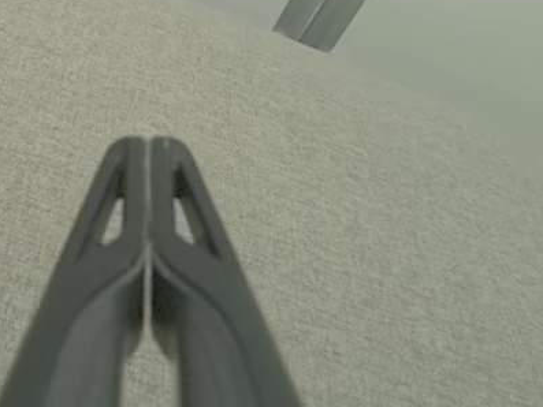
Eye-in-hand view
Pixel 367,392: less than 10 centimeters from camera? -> No.
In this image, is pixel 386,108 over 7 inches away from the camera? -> Yes.
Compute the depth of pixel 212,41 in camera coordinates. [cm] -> 39.6 centimeters.
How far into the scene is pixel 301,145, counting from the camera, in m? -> 0.345 meters.
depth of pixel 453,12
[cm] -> 77.8 centimeters.
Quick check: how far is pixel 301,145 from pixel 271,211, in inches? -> 2.4 inches.
